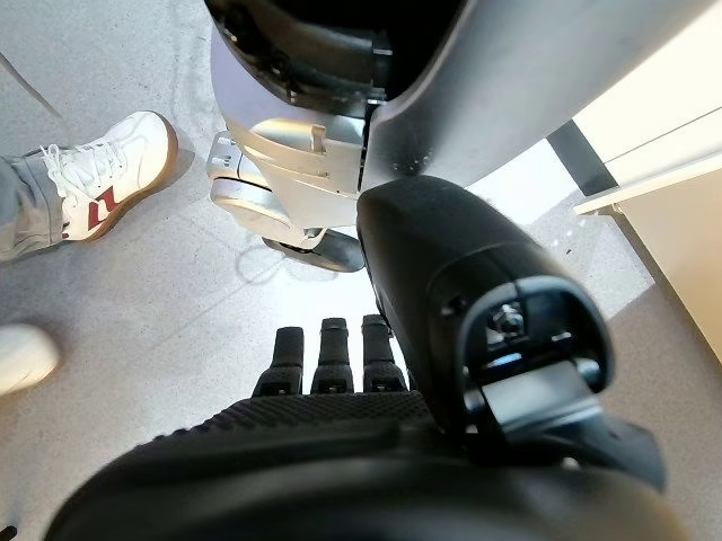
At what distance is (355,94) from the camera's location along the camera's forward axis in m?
0.093

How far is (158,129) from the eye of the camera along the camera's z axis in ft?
2.022

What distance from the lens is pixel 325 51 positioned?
0.081 meters

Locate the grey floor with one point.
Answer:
(125,306)

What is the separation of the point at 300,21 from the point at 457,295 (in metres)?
0.070

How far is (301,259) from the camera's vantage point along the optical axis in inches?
27.98

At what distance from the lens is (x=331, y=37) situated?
0.077 meters

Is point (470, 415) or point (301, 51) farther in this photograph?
point (301, 51)

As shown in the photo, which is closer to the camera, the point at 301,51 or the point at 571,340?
the point at 571,340

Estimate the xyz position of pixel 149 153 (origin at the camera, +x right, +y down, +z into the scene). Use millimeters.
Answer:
(-369, -197, 614)

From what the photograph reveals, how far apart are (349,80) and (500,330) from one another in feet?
0.239

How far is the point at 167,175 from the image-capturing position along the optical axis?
66.9 cm

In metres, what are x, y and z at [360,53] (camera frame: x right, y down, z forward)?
(0.001, -0.049, 0.080)

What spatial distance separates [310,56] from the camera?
0.274 ft

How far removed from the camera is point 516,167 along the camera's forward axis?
0.797 m
